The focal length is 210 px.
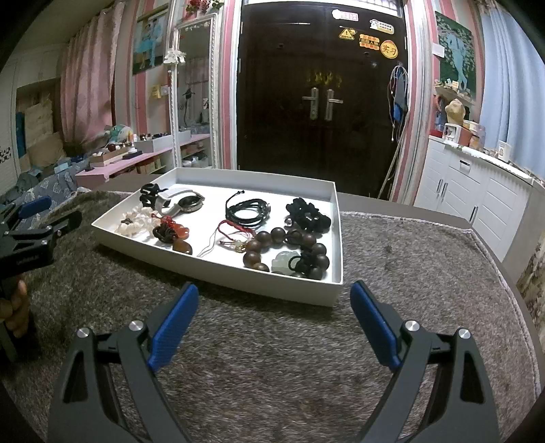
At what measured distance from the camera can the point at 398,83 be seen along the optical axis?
1209 mm

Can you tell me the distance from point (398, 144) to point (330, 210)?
5.308ft

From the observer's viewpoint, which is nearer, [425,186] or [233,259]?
[233,259]

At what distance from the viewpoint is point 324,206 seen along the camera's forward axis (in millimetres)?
352

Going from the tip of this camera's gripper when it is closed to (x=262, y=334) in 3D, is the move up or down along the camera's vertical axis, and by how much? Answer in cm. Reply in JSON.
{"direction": "down", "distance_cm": 5.6}

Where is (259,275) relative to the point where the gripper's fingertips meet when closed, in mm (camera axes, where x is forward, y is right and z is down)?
(47, -13, 8)

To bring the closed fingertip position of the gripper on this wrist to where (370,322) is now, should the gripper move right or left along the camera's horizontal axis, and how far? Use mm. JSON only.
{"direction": "right", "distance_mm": 41}

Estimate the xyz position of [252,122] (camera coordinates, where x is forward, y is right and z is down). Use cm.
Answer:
(167.3, -17.7, -88.7)

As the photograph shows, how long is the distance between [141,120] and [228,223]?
194.6cm

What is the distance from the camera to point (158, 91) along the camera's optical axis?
51.51 inches

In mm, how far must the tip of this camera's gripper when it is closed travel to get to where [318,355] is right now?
77

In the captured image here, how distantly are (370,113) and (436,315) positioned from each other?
1.728m

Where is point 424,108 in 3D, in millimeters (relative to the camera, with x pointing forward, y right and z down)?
(1044, 1090, -835)

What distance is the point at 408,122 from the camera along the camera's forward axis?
4.315ft

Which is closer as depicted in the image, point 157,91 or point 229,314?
point 229,314

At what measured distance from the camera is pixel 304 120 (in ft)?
5.181

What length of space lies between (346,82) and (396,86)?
441 mm

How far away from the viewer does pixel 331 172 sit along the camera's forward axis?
5.740ft

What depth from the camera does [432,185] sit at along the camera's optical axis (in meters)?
1.107

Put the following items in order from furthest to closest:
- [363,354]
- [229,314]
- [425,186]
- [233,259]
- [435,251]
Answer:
[425,186]
[435,251]
[233,259]
[229,314]
[363,354]

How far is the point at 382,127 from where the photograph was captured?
1447 millimetres

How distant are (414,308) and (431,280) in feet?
0.204

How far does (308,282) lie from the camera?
0.168 meters

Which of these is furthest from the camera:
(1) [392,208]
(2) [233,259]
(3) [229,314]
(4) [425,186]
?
(4) [425,186]

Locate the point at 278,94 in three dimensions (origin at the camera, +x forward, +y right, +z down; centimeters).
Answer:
(150.9, 4.6, -107.6)

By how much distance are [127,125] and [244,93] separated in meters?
1.205

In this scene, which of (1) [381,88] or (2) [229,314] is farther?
(1) [381,88]
